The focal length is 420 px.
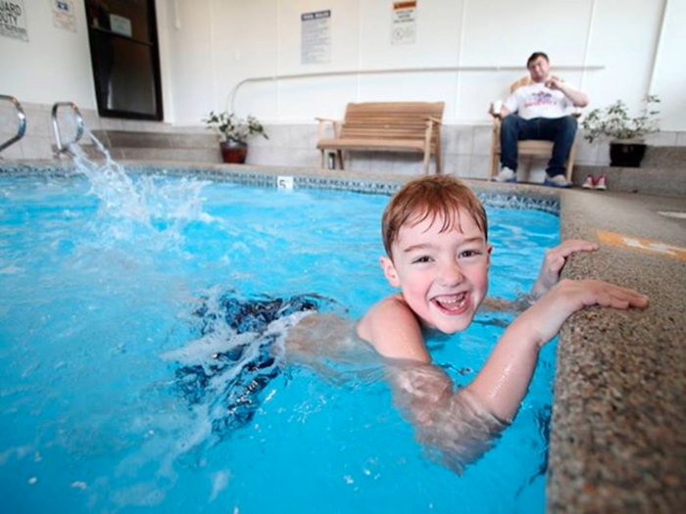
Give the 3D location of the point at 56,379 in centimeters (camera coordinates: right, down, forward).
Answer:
(-87, 37, 129)

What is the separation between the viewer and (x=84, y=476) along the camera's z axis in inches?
35.7

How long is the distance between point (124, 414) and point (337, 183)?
4433 millimetres

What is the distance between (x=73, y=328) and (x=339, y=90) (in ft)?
21.5

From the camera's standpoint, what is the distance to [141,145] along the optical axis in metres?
8.42

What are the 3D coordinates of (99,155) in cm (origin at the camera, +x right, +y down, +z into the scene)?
(-422, -177, 734)

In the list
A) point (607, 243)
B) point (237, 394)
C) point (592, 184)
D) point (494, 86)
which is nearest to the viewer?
point (237, 394)

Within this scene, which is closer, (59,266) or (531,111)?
(59,266)

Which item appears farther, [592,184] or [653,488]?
[592,184]

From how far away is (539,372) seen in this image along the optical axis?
4.17ft

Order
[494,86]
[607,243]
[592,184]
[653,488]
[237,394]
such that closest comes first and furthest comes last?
1. [653,488]
2. [237,394]
3. [607,243]
4. [592,184]
5. [494,86]

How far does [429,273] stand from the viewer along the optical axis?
3.49 feet

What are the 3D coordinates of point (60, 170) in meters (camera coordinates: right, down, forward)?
(-3.57, -1.09, 5.34)

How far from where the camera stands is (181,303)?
189cm

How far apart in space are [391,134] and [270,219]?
319 centimetres

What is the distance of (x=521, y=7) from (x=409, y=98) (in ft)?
6.27

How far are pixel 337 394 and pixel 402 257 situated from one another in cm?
45

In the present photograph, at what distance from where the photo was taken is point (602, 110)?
552cm

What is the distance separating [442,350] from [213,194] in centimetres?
430

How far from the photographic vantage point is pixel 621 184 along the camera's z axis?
5.11 meters

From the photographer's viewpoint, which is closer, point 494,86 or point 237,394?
point 237,394

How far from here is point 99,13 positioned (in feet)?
24.4

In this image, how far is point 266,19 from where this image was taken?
768 centimetres
